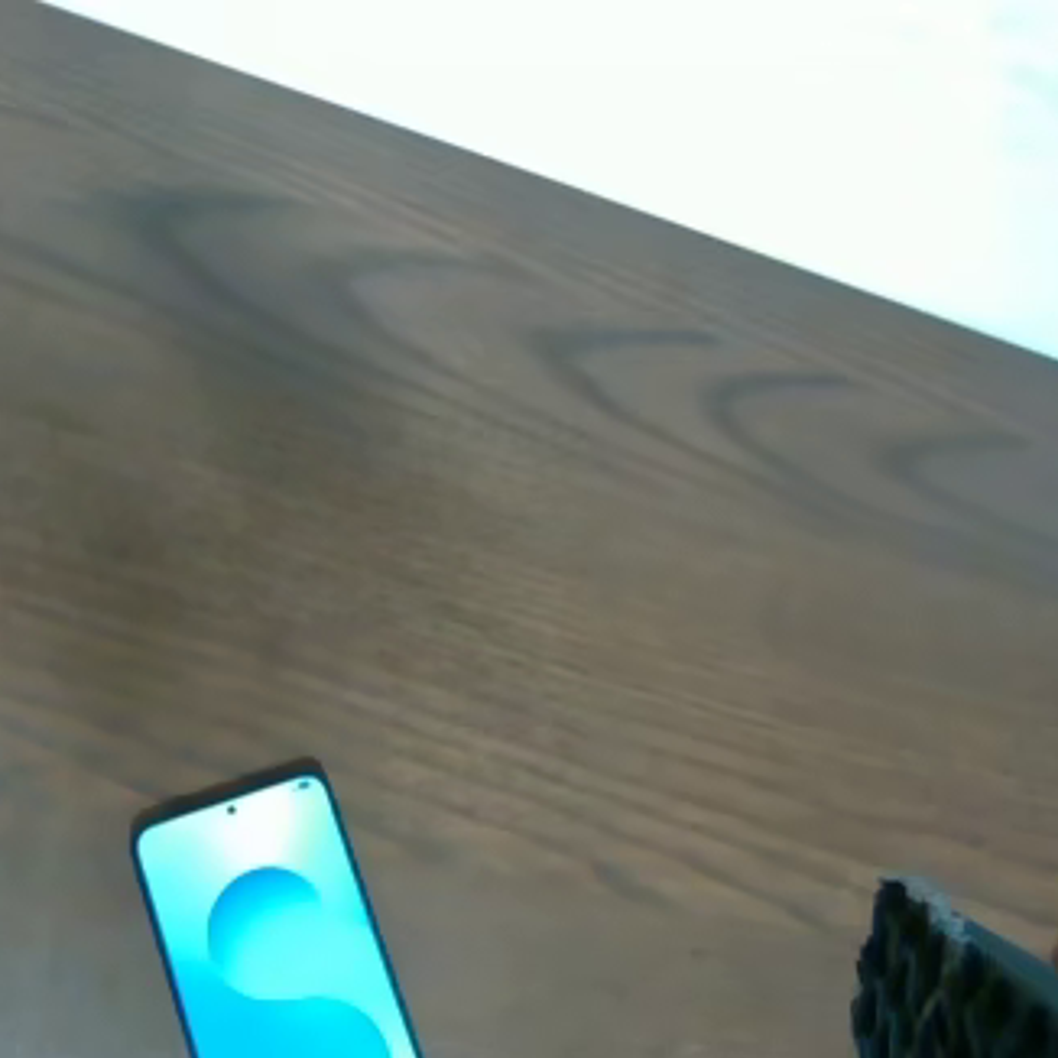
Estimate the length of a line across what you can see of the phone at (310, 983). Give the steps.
True size ≈ 7.5 cm
Edges: (182, 1027), (385, 959)
Size in the image = √((385 − 182)² + (1027 − 959)²) = 214 px
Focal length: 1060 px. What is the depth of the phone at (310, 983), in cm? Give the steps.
Depth = focal length × true size / size in the image = 1060 × 7.5 / 214 = 37.1 cm
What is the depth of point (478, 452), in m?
0.480
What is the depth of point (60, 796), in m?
0.377
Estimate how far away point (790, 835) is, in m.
0.463
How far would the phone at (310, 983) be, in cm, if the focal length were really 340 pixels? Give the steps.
Depth = focal length × true size / size in the image = 340 × 7.5 / 214 = 11.9 cm
